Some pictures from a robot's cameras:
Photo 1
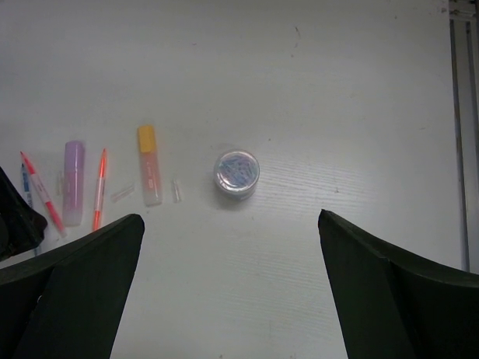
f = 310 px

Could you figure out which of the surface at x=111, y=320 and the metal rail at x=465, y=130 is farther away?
the metal rail at x=465, y=130
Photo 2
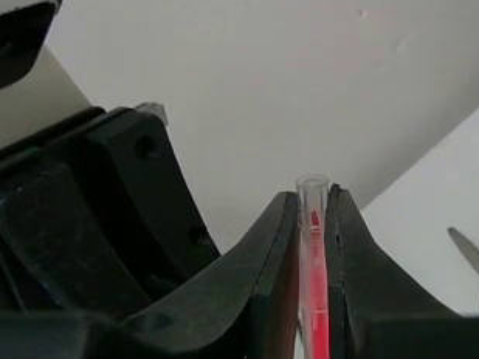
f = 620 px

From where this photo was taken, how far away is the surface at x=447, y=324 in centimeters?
3.3 centimeters
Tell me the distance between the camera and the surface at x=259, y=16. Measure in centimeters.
66.0 centimeters
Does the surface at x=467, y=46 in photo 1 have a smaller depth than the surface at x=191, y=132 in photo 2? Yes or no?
yes
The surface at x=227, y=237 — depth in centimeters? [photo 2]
75.8 centimeters
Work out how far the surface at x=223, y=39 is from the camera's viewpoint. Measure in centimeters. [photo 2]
66.7 centimeters
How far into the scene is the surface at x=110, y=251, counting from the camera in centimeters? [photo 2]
18.3 centimeters
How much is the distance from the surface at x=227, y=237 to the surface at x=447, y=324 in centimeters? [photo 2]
72.9 centimeters
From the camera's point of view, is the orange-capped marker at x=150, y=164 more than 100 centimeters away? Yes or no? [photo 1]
no
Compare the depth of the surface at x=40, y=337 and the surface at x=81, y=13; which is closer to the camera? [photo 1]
the surface at x=40, y=337
